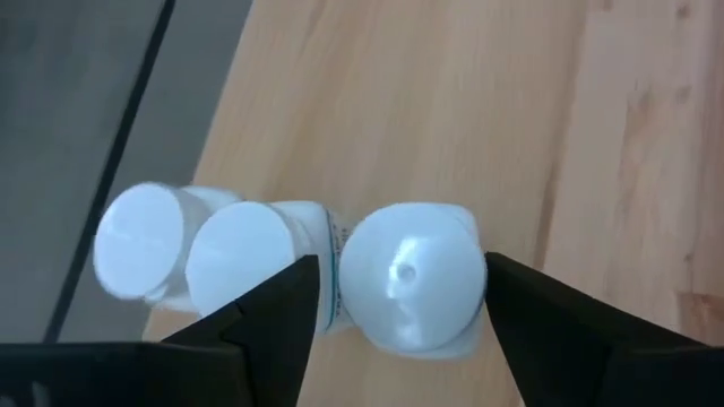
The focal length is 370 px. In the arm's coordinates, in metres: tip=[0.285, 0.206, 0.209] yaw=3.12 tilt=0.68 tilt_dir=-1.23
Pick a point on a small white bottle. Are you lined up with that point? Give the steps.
Small white bottle: at (407, 283)
Going straight down, the gripper lands at: (399, 271)
Offset right in the picture ≈ 0.006 m
Offset up in the picture ≈ -0.005 m
Picture right, in the arm's axes = (cos(yaw), sin(yaw)) = (cos(3.12), sin(3.12)) = (-1.000, 0.022)
Picture up, in the arm's axes = (-sin(yaw), cos(yaw)) = (-0.022, -1.000)
Move = offset right × picture right + offset up × picture up = 0.006 × (-1.000, 0.022) + (-0.005) × (-0.022, -1.000) = (-0.006, 0.005) m
Goal = tip + move = (0.285, 0.206) + (-0.006, 0.005) = (0.279, 0.211) m
Length of the move = √((-0.006)² + 0.005²) = 0.008 m
Lined up (within 0.02 m)? 0.008 < 0.02, so yes
